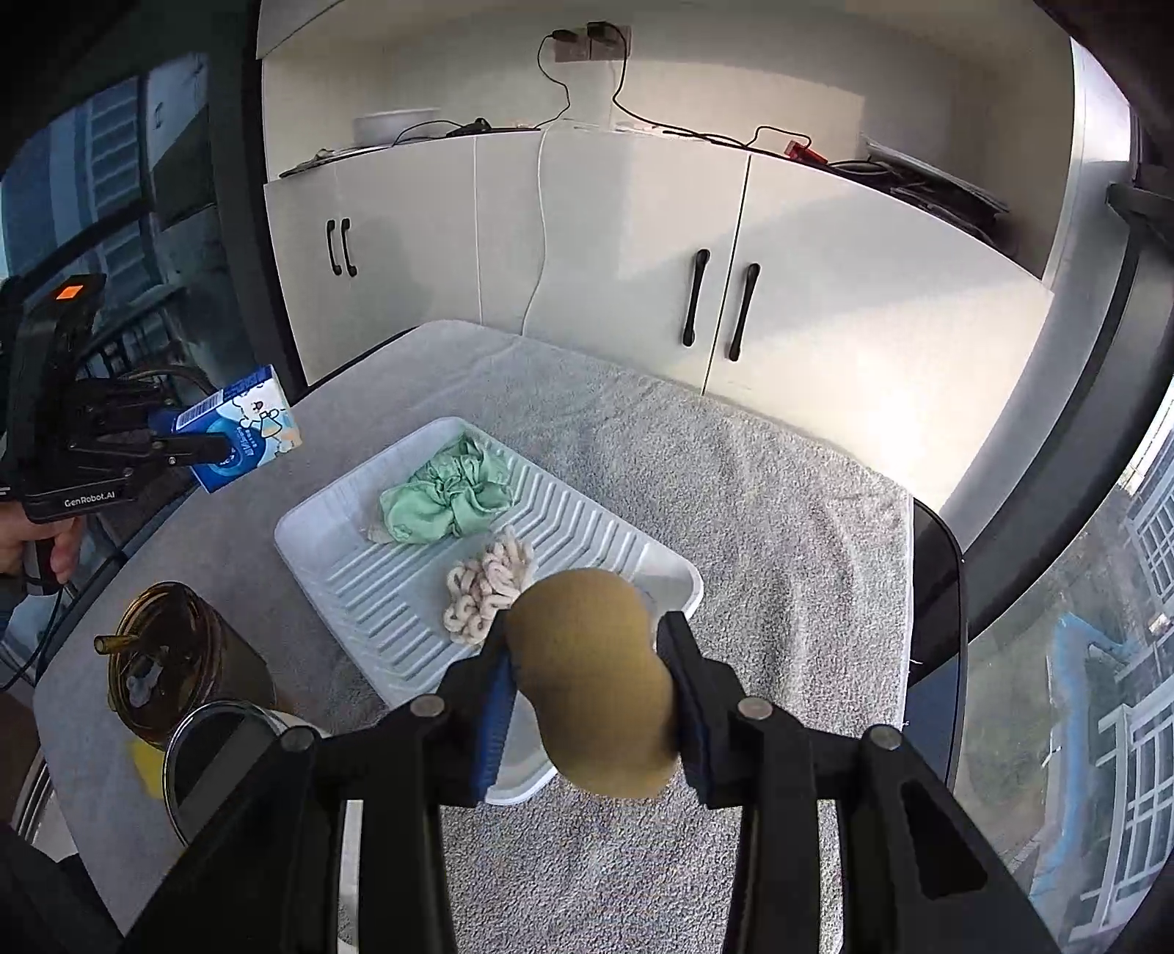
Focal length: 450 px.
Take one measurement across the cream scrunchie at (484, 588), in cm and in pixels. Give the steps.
Actual size ≈ 7.6 cm
Opposite edges: (446, 630), (522, 540)
Apparent size = √((522 - 446)² + (630 - 540)²) = 118 px
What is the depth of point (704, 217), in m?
0.426
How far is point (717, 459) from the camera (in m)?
0.418
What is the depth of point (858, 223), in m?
0.341
